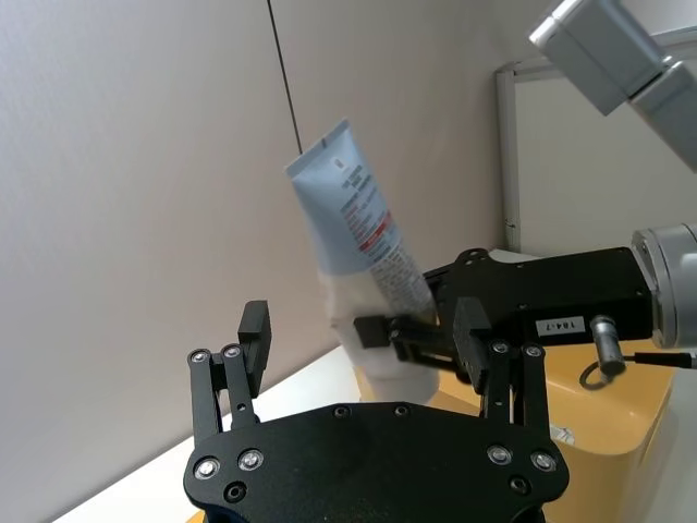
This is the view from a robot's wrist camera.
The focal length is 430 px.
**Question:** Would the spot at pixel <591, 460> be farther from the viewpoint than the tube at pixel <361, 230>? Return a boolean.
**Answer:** True

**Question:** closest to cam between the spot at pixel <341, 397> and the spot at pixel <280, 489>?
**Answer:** The spot at pixel <280, 489>.

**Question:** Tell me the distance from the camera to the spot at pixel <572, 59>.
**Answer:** 16.2 cm.

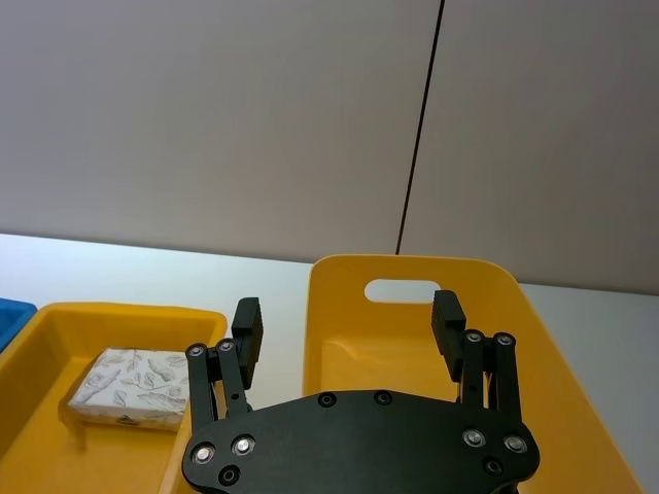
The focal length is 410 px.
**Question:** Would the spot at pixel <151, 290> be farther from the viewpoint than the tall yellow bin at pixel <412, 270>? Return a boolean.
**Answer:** True

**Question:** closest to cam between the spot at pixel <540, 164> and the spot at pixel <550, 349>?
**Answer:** The spot at pixel <550, 349>.

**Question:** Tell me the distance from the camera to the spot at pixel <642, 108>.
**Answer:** 40.4 cm.

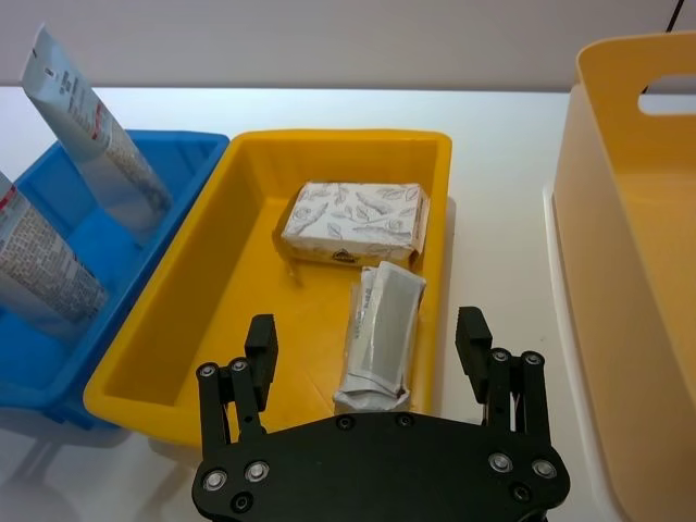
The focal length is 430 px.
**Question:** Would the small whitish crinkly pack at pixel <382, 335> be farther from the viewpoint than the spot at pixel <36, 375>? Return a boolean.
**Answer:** False

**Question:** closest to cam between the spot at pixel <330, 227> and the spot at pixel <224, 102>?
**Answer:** The spot at pixel <330, 227>.

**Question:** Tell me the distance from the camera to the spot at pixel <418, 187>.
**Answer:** 31.9 cm.

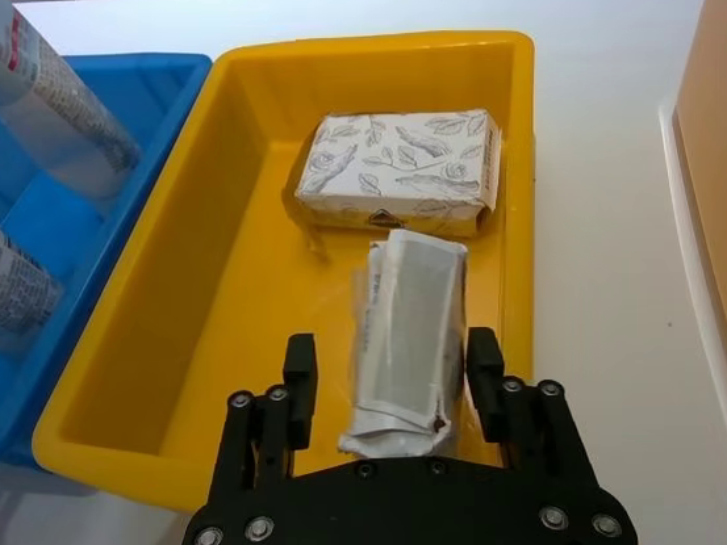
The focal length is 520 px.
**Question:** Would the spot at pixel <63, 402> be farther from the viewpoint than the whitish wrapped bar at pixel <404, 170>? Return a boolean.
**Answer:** False

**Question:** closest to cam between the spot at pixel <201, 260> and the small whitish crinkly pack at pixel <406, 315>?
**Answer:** The small whitish crinkly pack at pixel <406, 315>.

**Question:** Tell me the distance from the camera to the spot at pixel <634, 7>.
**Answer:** 35.9 cm.

